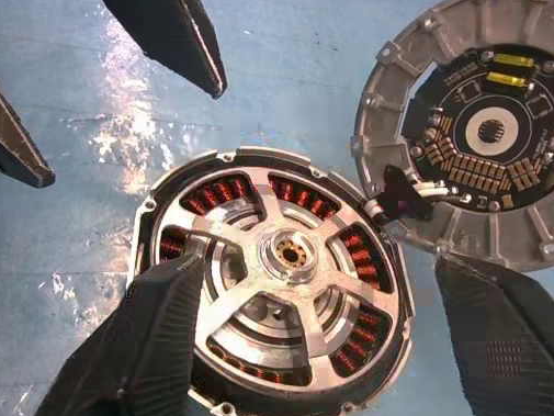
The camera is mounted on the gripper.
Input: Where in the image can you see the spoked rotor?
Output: (x=275, y=283)
